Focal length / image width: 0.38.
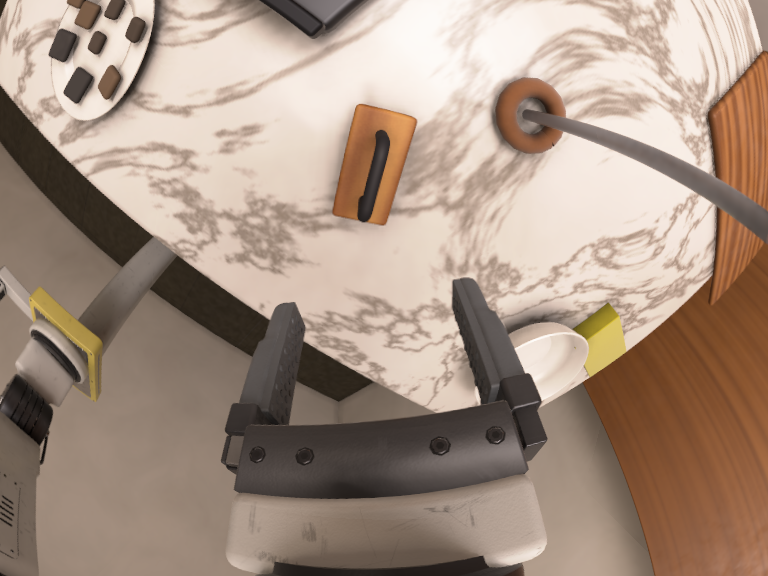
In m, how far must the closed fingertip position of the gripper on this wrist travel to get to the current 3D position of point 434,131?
0.188

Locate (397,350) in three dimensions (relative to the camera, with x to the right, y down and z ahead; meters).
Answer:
(0.019, 0.088, 0.408)

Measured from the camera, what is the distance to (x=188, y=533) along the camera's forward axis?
80.5 centimetres

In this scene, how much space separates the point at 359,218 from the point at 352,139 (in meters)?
0.069

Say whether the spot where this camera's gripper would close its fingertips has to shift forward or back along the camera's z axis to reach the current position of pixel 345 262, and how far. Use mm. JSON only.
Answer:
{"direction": "forward", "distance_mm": 187}

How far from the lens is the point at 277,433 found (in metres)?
0.065

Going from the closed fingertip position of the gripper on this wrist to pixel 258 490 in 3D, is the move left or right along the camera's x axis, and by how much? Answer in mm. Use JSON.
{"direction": "left", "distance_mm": 25}

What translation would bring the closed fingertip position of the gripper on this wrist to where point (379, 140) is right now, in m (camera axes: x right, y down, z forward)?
(0.001, -0.108, 0.054)

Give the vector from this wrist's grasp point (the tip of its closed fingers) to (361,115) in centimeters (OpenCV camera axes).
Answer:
(-1.4, -14.5, 7.7)

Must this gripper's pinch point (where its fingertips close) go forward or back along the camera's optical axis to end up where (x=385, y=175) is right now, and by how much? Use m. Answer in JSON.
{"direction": "forward", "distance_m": 0.109}

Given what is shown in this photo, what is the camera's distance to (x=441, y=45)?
0.187 meters

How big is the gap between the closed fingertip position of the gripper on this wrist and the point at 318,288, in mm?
218

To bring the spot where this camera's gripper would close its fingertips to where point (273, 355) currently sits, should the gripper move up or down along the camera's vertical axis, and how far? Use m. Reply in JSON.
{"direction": "down", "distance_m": 0.018}

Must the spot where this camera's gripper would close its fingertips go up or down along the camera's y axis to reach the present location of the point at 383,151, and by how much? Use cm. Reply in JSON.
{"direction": "up", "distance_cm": 9.8}

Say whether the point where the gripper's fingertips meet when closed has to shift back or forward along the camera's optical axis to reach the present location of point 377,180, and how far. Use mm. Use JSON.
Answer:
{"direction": "forward", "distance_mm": 63}

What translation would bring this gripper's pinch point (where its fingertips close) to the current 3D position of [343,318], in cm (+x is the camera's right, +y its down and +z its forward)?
(-4.7, 3.1, 23.6)

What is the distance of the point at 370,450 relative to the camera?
6.0 centimetres

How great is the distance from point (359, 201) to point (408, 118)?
0.081 meters

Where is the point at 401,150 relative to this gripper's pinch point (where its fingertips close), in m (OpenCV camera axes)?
(0.019, -0.121, 0.096)

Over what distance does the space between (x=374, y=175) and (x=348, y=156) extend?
0.177 ft
